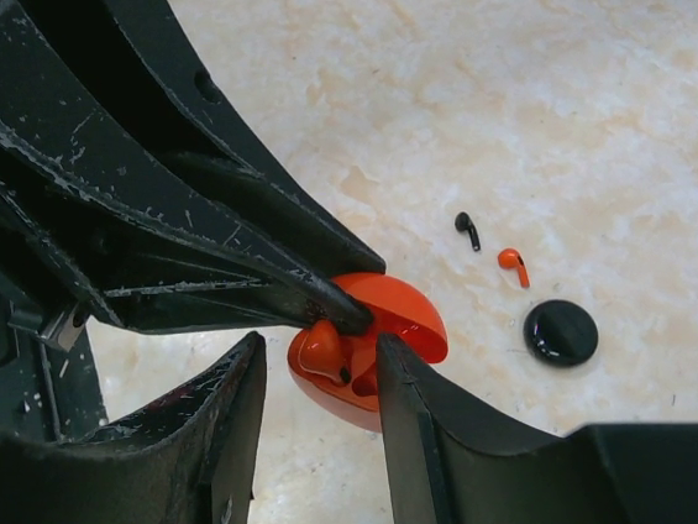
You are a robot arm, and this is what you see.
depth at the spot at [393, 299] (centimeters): 14.6
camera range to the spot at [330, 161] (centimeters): 42.7
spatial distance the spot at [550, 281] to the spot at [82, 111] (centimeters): 34.5
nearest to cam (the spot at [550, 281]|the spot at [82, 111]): spot at [82, 111]
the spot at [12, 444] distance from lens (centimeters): 3.3
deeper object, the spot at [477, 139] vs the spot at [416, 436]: spot at [477, 139]
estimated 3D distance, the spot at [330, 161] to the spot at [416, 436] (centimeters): 36.6
